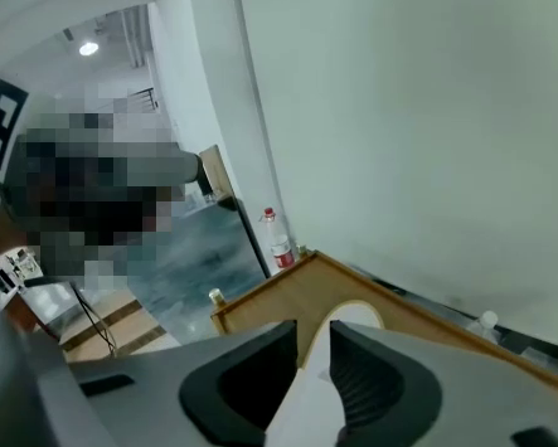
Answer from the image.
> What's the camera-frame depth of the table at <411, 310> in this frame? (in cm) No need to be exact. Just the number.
26
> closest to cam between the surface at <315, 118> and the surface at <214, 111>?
surface at <315, 118>
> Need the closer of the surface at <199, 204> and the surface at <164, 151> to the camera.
surface at <164, 151>
